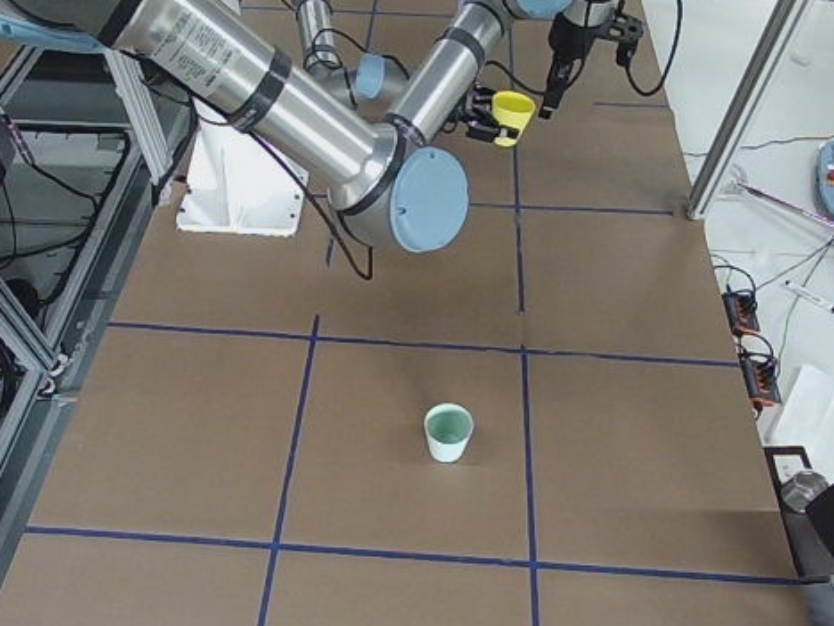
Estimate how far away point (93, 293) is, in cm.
239.9
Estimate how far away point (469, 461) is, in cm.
110.7
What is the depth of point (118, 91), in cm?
126.0
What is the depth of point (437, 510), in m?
1.058
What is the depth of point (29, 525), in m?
1.035
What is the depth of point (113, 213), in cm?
252.7
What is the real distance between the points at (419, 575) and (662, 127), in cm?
126.7
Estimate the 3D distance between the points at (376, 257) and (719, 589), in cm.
86.1
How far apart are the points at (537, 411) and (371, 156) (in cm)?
60.3
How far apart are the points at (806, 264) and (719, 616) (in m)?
0.930
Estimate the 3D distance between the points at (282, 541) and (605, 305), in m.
0.758
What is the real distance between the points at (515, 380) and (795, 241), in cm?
87.1
